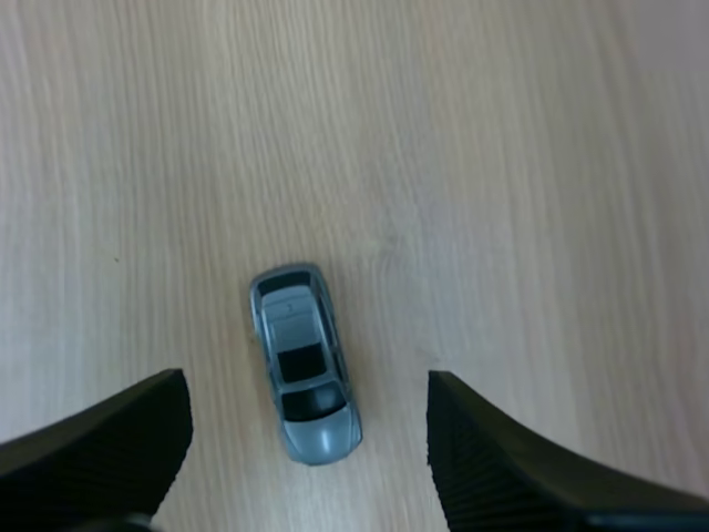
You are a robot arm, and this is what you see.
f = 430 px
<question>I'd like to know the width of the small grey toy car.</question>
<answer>approx. 2.4 cm</answer>
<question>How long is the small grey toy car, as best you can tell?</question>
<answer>approx. 6.6 cm</answer>
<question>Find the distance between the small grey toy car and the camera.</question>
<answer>approx. 13.4 cm</answer>
